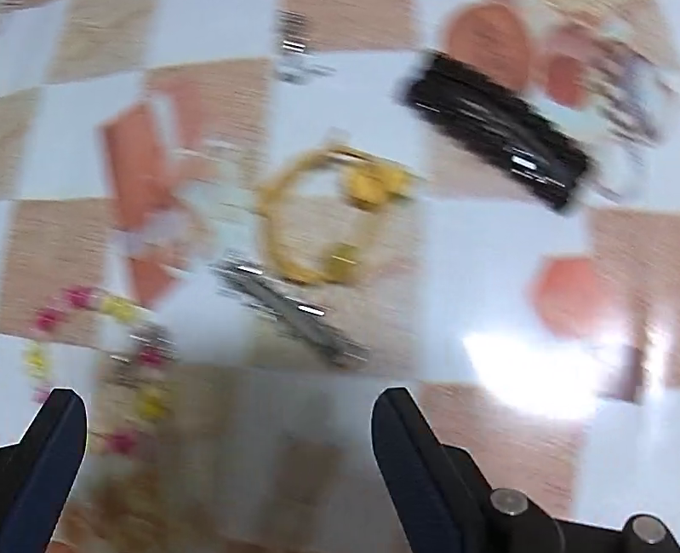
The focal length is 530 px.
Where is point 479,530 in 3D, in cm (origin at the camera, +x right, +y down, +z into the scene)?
(2.4, 4.0, 7.6)

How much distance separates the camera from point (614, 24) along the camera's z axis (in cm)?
20.0

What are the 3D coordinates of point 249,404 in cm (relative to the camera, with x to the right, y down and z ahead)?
(-3.2, 4.7, 18.8)

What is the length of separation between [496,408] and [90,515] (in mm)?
166

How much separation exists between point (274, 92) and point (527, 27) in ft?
0.39

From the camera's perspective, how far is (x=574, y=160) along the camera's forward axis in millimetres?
186

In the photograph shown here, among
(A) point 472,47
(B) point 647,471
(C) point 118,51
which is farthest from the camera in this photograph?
(C) point 118,51

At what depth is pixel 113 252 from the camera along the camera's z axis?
207 mm

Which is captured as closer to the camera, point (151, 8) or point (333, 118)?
point (333, 118)

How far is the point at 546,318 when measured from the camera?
18.1 centimetres

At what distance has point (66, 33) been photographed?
0.787 feet

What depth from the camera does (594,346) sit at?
17.6cm

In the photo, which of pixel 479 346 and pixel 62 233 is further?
pixel 62 233

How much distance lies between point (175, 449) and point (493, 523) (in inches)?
5.66

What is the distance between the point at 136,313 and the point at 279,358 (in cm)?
6.3

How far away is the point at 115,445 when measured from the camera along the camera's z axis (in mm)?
190

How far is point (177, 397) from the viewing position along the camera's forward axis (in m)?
0.19
